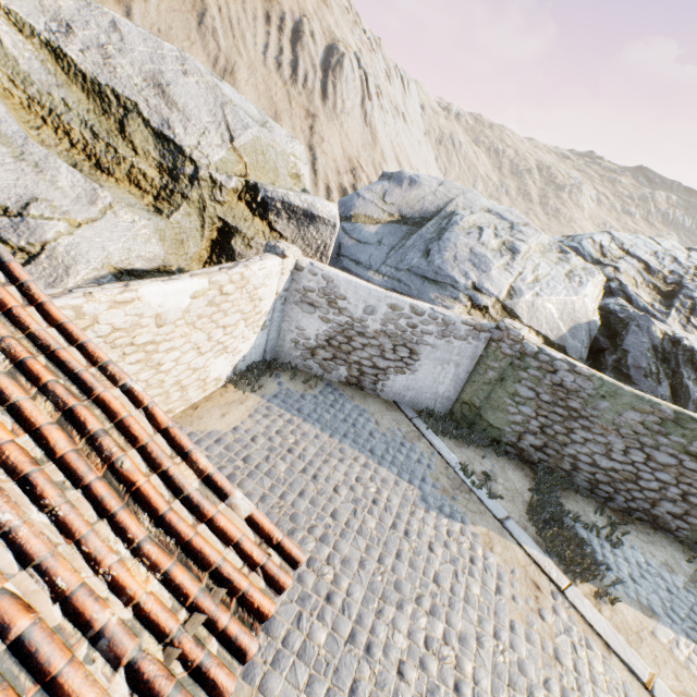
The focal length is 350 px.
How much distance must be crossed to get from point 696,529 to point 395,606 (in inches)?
316

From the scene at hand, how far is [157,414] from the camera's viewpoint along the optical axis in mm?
2473

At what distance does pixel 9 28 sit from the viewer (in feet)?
23.2

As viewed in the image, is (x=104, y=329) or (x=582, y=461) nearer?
(x=104, y=329)

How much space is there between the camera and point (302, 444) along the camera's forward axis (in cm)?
756

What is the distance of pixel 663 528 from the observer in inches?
335

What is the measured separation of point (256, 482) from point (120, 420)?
4.57 m

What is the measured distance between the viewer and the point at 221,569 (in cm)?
208

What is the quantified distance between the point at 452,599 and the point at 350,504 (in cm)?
221

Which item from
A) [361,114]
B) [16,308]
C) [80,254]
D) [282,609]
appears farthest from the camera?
[361,114]

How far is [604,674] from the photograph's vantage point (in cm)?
535

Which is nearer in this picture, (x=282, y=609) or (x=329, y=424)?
(x=282, y=609)

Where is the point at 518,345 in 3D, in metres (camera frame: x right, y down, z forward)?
(4.10, -0.07, 8.38)

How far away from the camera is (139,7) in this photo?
909 inches

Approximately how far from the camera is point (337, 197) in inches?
1027

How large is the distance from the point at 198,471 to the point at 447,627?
5082 millimetres

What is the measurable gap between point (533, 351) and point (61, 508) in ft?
29.0

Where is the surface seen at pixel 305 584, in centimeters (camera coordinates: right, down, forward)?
(-64, 351, 520)

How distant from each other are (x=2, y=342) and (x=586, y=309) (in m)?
12.9

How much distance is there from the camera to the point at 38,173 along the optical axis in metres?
6.12

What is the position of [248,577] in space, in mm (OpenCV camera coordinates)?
(-622, 1430, 2174)

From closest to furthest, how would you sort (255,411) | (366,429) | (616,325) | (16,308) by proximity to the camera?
(16,308) → (255,411) → (366,429) → (616,325)

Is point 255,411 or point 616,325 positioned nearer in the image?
point 255,411
